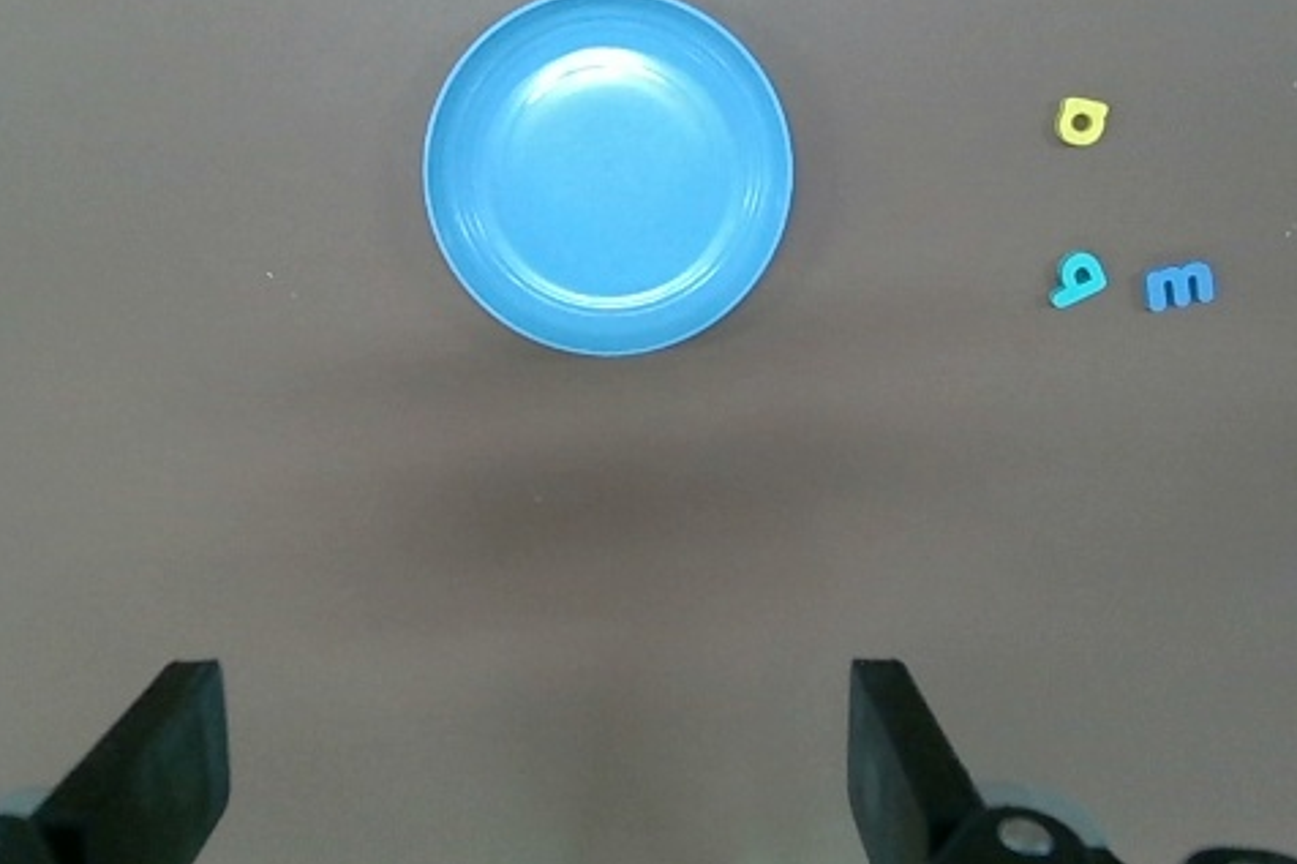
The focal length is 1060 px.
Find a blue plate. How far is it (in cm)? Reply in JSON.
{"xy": [608, 151], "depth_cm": 58.1}
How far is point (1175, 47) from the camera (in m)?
0.574
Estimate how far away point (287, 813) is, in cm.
66.7
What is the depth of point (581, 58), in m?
0.572
